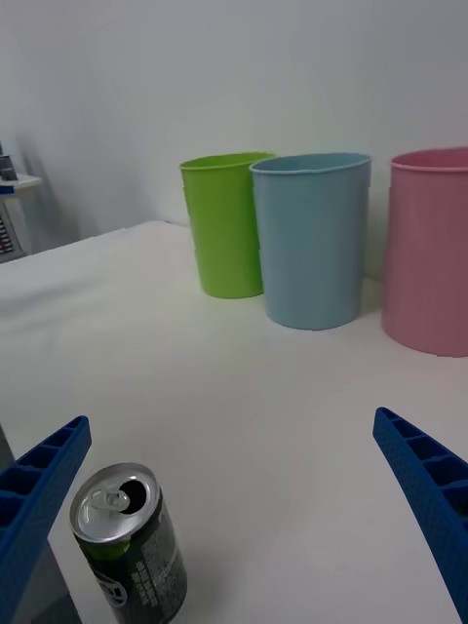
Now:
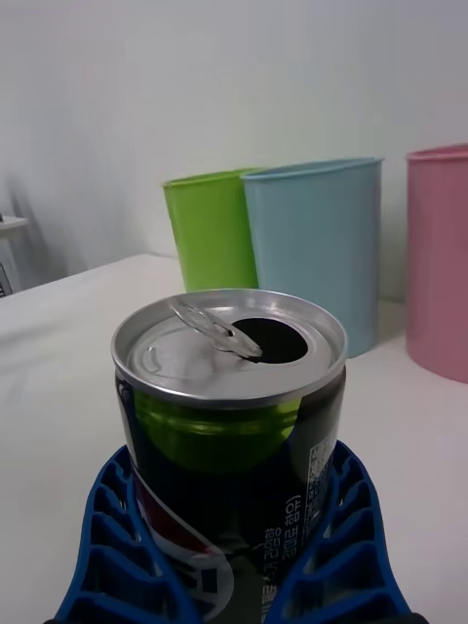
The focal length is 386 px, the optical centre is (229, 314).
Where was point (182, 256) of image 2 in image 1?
[195, 232]
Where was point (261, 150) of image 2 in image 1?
[270, 133]
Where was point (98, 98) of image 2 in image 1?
[116, 65]
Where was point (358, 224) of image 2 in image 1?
[346, 217]
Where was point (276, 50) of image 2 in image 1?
[289, 40]
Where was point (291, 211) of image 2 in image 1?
[290, 202]
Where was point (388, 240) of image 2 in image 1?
[378, 225]
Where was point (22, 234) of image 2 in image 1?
[34, 192]
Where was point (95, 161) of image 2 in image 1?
[110, 126]
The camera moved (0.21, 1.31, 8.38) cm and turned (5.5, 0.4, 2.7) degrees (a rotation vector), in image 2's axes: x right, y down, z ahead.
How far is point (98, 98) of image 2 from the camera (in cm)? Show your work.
In image 1: (116, 65)
Lens distortion: too large to triangulate
Depth by eye ≈ 105.0 cm
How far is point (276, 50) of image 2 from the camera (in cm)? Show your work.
In image 1: (289, 40)
Lens distortion: too large to triangulate
Depth by eye ≈ 59.5 cm
